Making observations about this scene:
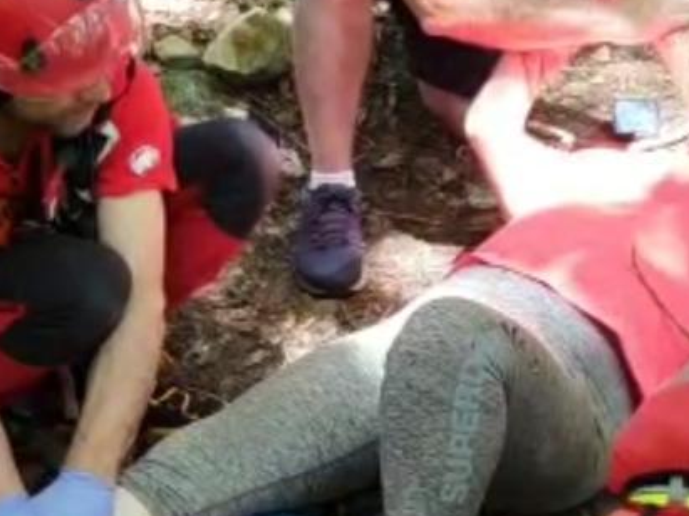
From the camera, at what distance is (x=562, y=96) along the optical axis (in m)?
4.78

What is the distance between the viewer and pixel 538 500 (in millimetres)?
3372

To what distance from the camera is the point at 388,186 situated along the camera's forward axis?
14.9ft

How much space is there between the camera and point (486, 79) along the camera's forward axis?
174 inches

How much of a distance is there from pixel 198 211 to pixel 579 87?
1.48 meters

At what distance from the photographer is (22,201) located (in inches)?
135

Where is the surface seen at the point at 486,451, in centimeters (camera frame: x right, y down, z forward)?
(24, 32, 301)

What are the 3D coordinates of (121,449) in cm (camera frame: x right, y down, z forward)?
(-41, 35, 332)

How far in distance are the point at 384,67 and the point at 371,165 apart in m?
0.34

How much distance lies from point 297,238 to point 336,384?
90cm

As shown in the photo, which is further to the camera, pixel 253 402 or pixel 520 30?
pixel 520 30

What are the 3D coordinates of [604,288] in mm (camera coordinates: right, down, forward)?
(490, 58, 3422)

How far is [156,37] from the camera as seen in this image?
495cm

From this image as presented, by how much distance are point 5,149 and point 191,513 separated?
741 mm

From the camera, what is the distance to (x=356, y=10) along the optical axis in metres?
4.23

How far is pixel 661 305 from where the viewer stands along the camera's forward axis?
342 centimetres

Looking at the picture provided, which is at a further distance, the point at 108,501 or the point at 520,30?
the point at 520,30

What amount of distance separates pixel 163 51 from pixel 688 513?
2693mm

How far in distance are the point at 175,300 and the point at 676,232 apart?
106 cm

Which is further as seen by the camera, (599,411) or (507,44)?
(507,44)

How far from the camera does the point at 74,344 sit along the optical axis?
341 cm
